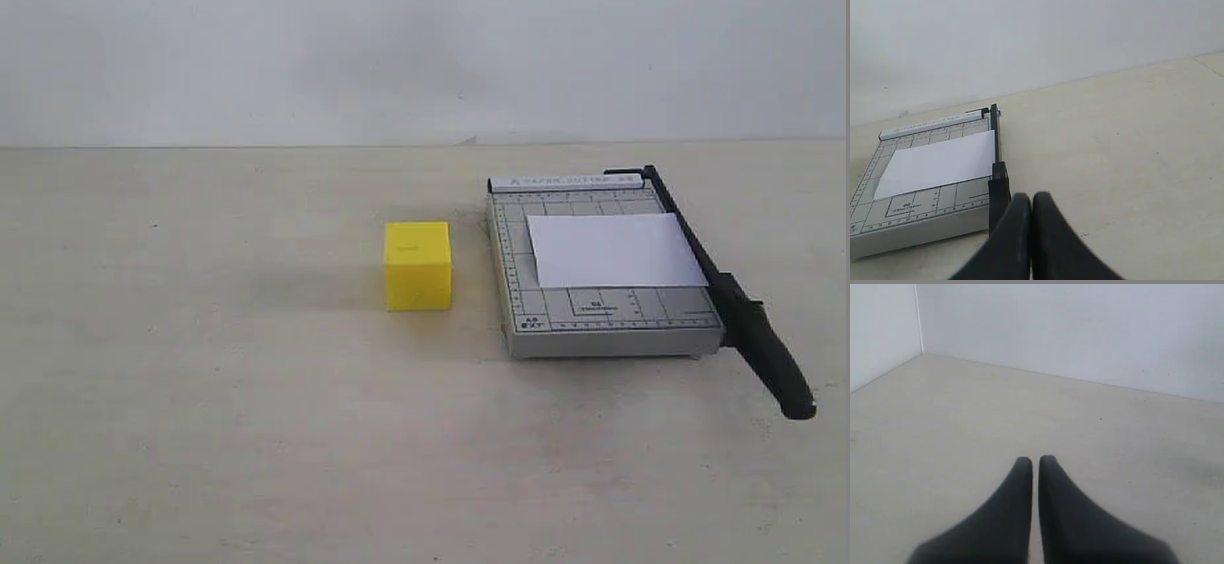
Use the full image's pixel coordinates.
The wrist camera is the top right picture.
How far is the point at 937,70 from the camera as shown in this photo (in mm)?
654

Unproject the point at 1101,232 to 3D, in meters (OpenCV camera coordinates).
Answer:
(0.067, 0.095, 0.357)

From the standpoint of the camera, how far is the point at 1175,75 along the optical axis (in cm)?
63.5

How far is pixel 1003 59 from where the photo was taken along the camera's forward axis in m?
0.656

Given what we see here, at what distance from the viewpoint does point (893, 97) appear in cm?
67.5

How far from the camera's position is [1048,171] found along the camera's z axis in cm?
45.7

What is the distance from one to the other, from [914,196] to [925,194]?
0.046ft

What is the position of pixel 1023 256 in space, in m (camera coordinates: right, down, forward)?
(-0.003, 0.027, 0.081)

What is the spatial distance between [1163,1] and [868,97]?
0.598m

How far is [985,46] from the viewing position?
25.15 inches

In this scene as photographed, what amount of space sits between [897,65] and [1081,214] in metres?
0.463

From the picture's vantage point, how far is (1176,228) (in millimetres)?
345

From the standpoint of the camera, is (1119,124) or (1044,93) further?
(1044,93)

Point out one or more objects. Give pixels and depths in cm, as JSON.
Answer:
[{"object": "blade", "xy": [997, 181], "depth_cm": 34.9}, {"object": "paper", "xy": [937, 163], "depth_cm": 45.1}]

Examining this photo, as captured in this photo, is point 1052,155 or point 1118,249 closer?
point 1118,249

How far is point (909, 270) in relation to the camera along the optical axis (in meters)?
0.361

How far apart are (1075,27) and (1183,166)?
34.5cm

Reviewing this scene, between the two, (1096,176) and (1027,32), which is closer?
(1096,176)
